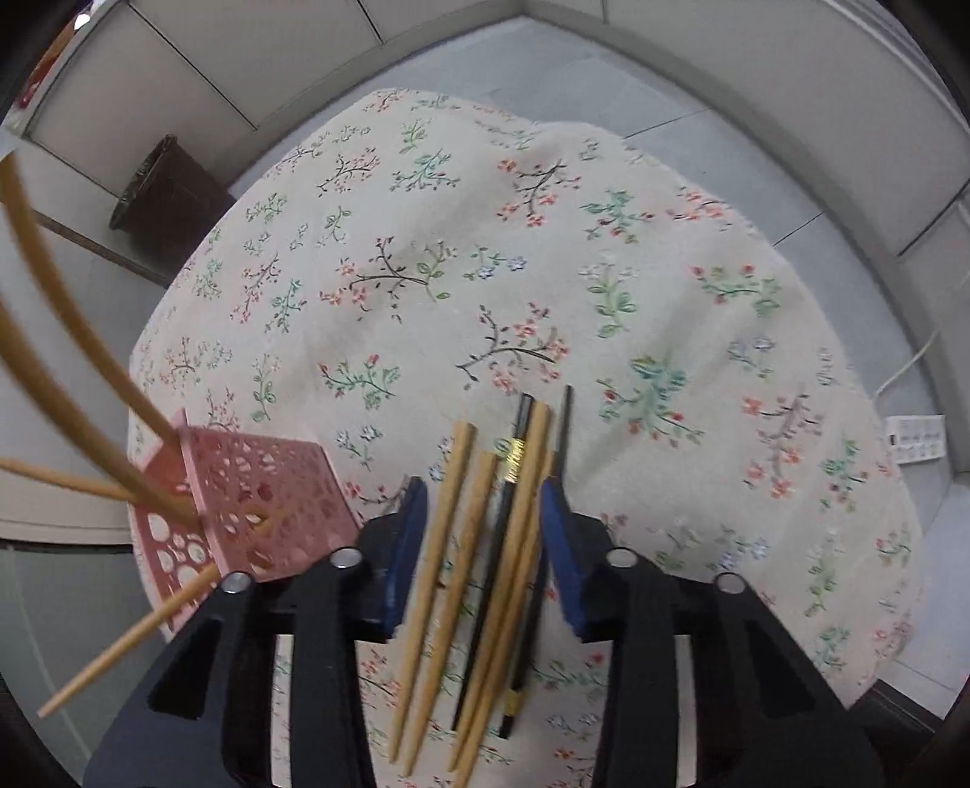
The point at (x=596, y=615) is 10.1 cm above the table.
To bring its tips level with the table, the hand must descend 4.4 cm.
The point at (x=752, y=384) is 0.0 cm above the table.
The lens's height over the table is 17.5 cm.
